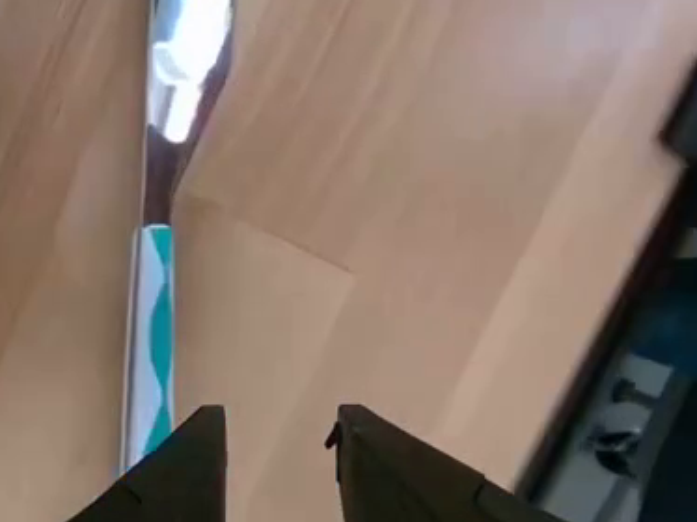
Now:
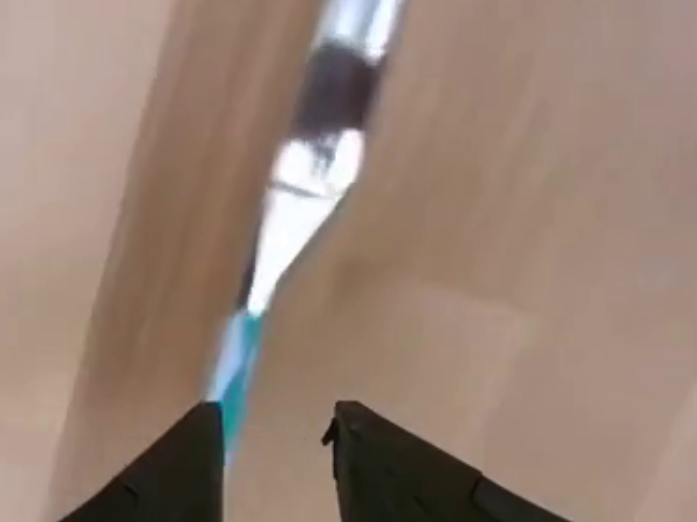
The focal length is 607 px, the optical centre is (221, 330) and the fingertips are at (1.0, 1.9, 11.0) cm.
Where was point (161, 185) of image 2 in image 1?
out of view
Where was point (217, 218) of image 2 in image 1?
[55, 130]
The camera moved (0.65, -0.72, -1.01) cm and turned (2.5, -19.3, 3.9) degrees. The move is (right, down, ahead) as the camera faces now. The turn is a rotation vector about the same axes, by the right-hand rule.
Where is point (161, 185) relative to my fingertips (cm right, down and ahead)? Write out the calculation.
In image 1: out of view, so can't triangulate
Estimated depth ≈ 11.7 cm
Right of the camera = (x - centre x) × depth / focal length = (161 - 221) × 11.7 / 607 = -1.2 cm
Down from the camera = (y - centre y) × depth / focal length = (185 - 330) × 11.7 / 607 = -2.8 cm
From the fingertips = (right, down, depth) - fingertips = (-1.2, -2.8, 11.7) - (1.0, 1.9, 11.0) = (-2.2, -4.7, 0.7) cm
Between the fingers? no
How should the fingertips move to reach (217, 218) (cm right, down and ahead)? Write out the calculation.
In image 1: (55, 130)
Lens distortion: small
With the camera's turn undone = (55, 130) rotated by (-2.5, 19.3, -3.9) degrees = (253, 170)
Disparity in y = 170 - 218 = -48 px
Pixels from centre = 170 - 330 = -160 px
Depth = (focal length × move down - pixels from centre × move ahead) / disparity = (607 × (-0.72) - (-160) × (-1.01)) / (-48) = (-437.04 - 161.6) / (-48) = -598.64 / (-48) = 12.5 cm
Right of the camera = (x - centre x) × depth / focal length = (217 - 221) × 12.5 / 607 = -0.1 cm
Down from the camera = (y - centre y) × depth / focal length = (218 - 330) × 12.5 / 607 = -2.3 cm
From the fingertips = (right, down, depth) - fingertips = (-0.1, -2.3, 12.5) - (1.0, 1.9, 11.0) = (-1.1, -4.2, 1.5) cm
Between the fingers? no
